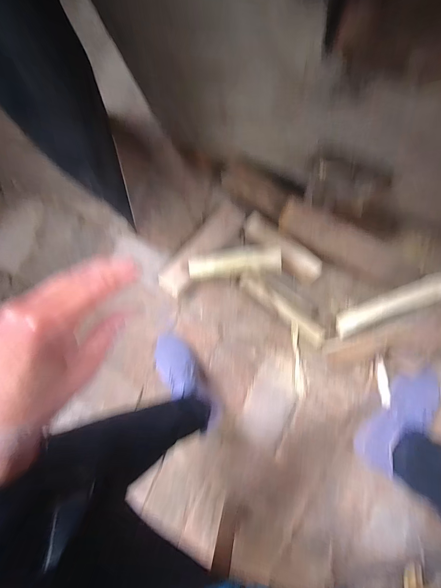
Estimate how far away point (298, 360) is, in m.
0.639
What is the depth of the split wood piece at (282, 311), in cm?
64.3
